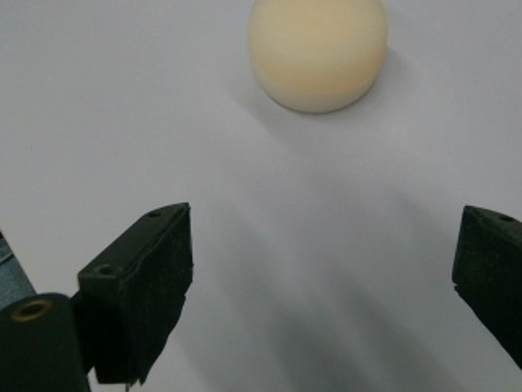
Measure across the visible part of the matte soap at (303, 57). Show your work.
Actual size ≈ 5.9 cm
Opposite edges: (250, 57), (384, 57)
Size in the image = 384 - 250 = 134 px
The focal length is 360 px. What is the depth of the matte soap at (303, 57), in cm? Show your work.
Depth = focal length × actual size / size in the image = 360 × 5.9 / 134 = 15.9 cm
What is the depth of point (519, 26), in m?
0.196
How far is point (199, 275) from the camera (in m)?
0.143
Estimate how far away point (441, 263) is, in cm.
14.1
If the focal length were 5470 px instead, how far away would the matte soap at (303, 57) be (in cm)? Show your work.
Depth = focal length × actual size / size in the image = 5470 × 5.9 / 134 = 240.8 cm
